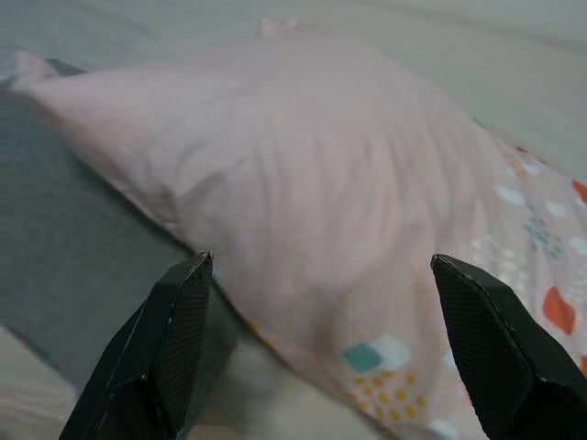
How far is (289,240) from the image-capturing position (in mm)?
210

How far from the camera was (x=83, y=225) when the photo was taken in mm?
287

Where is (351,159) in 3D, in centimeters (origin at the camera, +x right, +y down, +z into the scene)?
(3.4, -3.3, 22.2)

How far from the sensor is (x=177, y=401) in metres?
0.078

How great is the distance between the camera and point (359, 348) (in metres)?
0.235

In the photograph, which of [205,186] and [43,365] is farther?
[43,365]

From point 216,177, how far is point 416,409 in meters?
0.190

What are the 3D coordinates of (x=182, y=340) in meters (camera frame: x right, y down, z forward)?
(-0.025, 0.027, 0.082)

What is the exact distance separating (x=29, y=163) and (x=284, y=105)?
23.7cm

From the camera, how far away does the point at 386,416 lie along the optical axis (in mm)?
252

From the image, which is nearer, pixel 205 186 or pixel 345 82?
pixel 205 186

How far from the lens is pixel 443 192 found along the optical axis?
0.826ft

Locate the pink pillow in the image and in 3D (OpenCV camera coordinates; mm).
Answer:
(304, 192), at (5, -13, 207)

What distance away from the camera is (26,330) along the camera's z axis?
0.907ft

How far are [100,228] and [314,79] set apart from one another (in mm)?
194

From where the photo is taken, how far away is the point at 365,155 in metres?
0.227

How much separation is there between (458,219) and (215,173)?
0.161 m

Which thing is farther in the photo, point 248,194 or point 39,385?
point 39,385
